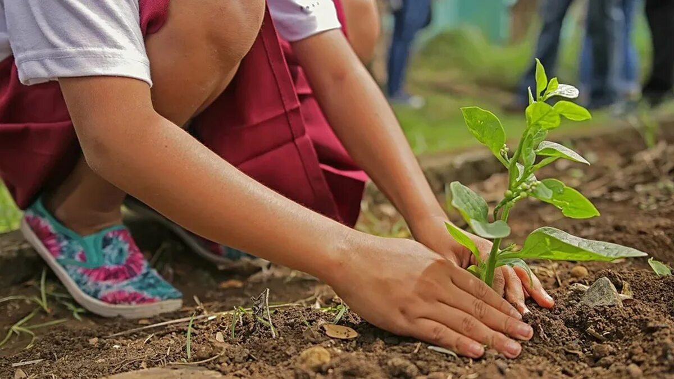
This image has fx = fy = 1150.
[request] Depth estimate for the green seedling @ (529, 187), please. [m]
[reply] 0.88 meters
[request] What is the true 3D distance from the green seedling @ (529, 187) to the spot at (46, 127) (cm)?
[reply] 50 centimeters
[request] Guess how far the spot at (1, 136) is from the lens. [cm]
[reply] 115 centimeters
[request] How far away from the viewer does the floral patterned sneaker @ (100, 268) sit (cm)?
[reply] 120 centimeters
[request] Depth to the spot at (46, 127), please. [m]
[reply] 1.13 meters
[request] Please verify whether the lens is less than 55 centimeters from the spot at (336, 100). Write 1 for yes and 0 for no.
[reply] 0
